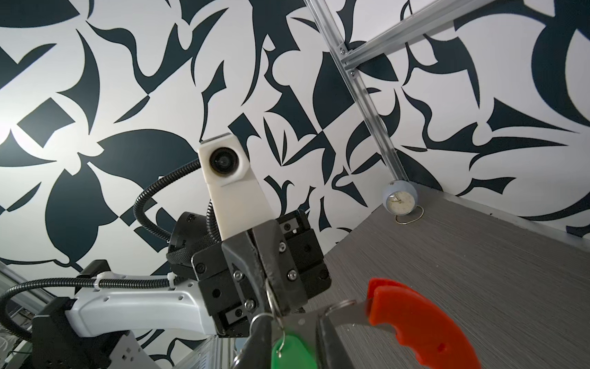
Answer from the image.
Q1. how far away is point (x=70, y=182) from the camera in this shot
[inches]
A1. ~22.6 inches

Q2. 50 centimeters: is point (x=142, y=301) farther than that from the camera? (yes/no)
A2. No

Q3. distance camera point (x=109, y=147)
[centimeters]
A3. ~58.0 centimeters

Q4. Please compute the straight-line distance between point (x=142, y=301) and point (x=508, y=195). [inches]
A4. ~26.8 inches

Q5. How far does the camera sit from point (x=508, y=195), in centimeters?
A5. ~48.8 centimeters

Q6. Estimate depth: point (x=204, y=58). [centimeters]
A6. ~59.5 centimeters

